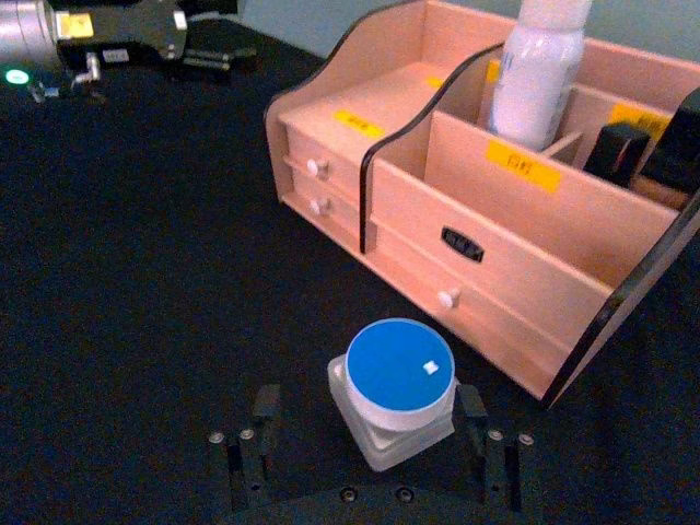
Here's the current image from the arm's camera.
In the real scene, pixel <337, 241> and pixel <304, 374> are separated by 0.12 m, point to point.
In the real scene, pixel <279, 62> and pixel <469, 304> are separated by 0.53 m, point to point.
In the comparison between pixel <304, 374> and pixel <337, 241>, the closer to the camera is pixel <304, 374>.
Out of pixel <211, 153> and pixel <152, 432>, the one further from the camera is pixel <211, 153>.
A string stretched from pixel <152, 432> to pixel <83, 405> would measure 0.05 m.
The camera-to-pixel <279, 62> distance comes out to 0.65 m.
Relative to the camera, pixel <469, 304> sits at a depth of 0.29 m.
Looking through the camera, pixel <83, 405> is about 0.26 m away.
